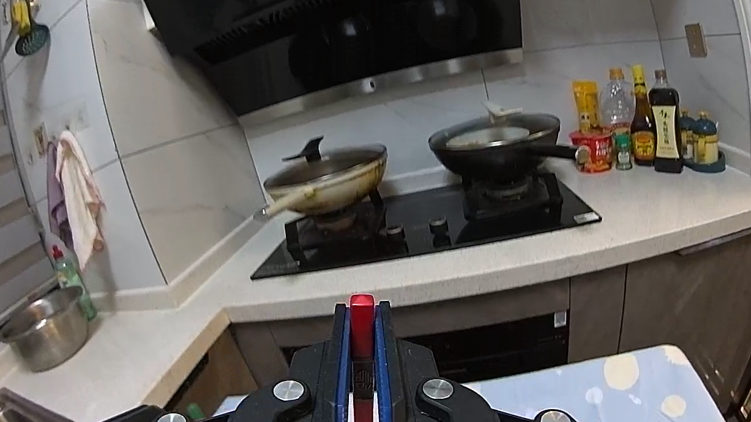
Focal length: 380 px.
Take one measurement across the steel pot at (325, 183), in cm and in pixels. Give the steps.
True span ≈ 29.4 cm
Edge pixels: (266, 180), (384, 170)
Span in the image = √((384 − 266)² + (180 − 170)²) = 118 px
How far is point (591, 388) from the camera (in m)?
0.370
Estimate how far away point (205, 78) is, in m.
1.019
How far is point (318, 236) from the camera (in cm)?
92.6
